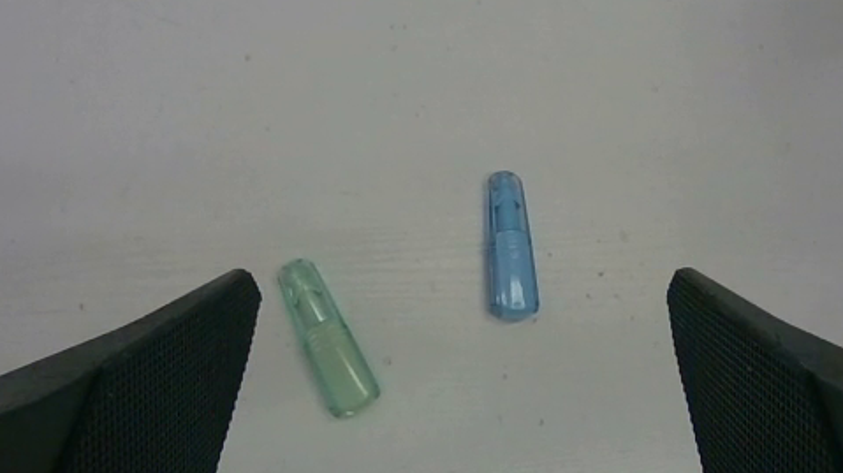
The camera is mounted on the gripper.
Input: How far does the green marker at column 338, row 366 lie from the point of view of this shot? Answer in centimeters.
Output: The camera is 34.7 cm from the green marker at column 338, row 366.
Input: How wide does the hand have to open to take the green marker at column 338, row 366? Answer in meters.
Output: Close to 0.024 m.
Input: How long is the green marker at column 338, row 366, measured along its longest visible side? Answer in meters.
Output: About 0.084 m.
